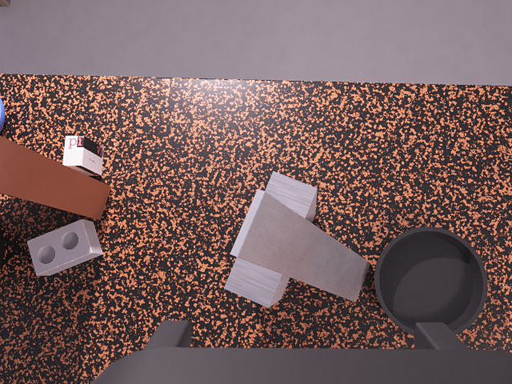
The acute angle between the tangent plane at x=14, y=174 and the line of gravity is 0 deg.
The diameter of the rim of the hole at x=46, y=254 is 0.8 inches.
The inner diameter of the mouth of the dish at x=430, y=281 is 4.2 inches.
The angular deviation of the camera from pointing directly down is 12 deg.
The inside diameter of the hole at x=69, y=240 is 0.8 inches.
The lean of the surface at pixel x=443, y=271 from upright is 90 deg.
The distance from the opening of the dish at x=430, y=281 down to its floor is 0.8 inches.
